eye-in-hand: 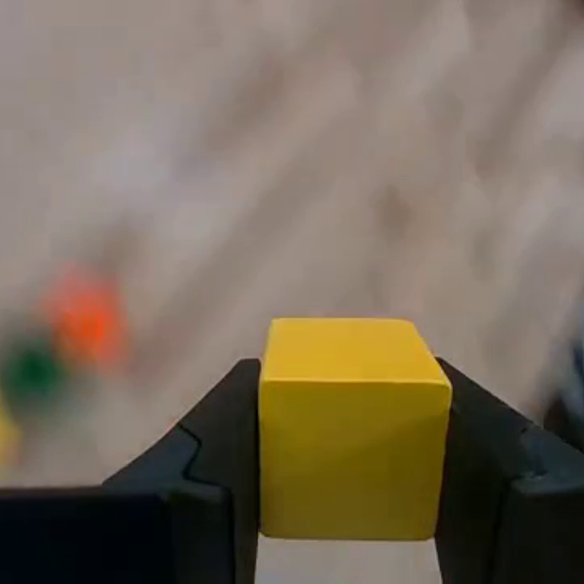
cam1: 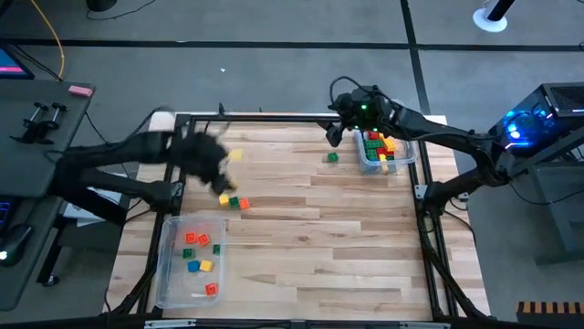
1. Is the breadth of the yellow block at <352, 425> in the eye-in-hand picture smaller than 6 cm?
yes
